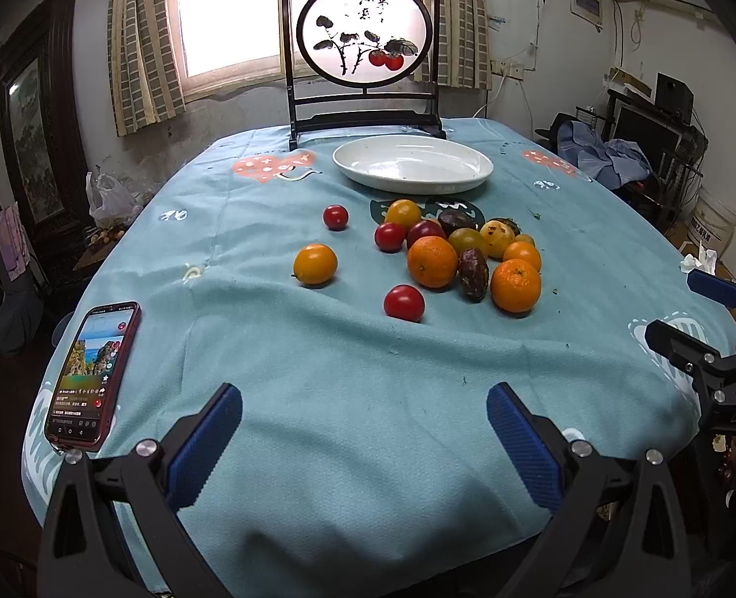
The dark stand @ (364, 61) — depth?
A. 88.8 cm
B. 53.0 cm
B
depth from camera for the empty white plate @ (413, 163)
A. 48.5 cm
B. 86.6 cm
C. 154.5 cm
A
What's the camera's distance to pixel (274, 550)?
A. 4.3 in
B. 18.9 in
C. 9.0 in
A
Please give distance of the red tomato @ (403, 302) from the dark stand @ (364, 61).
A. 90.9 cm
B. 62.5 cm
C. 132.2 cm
B
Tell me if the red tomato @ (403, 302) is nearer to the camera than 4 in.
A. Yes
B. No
B
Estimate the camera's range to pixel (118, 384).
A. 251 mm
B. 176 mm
B
